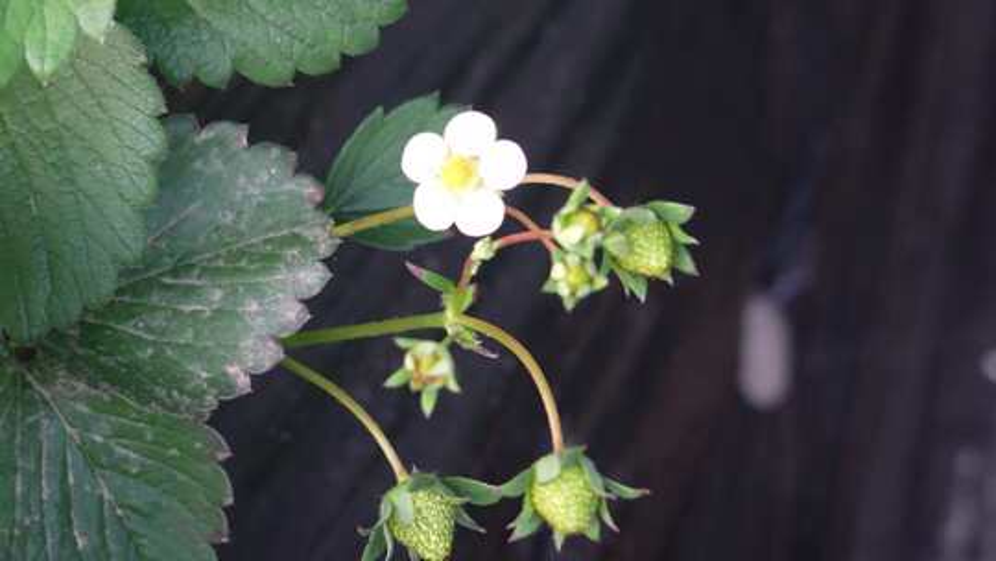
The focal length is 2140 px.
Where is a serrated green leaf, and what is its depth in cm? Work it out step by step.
Position in the image: (209, 277)
Opposite edges: (135, 399), (283, 152)
Apparent span = √((283 − 135)² + (399 − 152)²) = 288 px
Actual span ≈ 5.8 cm
Depth = focal length × actual span / apparent span = 2140 × 5.8 / 288 = 43.1 cm
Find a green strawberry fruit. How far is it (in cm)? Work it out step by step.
Position in the image: (567, 501)
Opposite edges: (533, 480), (591, 521)
Apparent span = √((591 − 533)² + (521 − 480)²) = 71 px
Actual span ≈ 1.3 cm
Depth = focal length × actual span / apparent span = 2140 × 1.3 / 71 = 39.2 cm
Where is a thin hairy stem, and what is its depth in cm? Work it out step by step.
Position in the image: (366, 331)
Opposite edges: (283, 342), (445, 318)
Apparent span = √((445 − 283)² + (342 − 318)²) = 164 px
Actual span ≈ 3.3 cm
Depth = focal length × actual span / apparent span = 2140 × 3.3 / 164 = 43.1 cm
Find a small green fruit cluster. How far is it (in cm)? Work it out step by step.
Position in the image: (616, 246)
Opposite edges: (554, 257), (694, 238)
Apparent span = √((694 − 554)² + (257 − 238)²) = 141 px
Actual span ≈ 2.6 cm
Depth = focal length × actual span / apparent span = 2140 × 2.6 / 141 = 39.5 cm
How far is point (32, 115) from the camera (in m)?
0.408
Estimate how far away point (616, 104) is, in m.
0.616
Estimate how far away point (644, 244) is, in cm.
40.1
